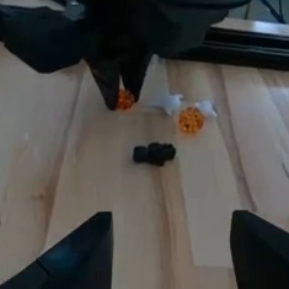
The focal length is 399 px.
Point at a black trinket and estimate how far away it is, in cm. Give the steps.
Location: (154, 154)
Edge pixels: (133, 154), (175, 154)
Size in the image = 175 − 133 = 42 px
Physical size ≈ 3.5 cm
Depth = focal length × physical size ÷ size in the image = 399 × 3.5 ÷ 42 = 33.2 cm
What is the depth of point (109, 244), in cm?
9.3
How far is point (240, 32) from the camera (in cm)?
53.0
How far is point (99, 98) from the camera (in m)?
0.396
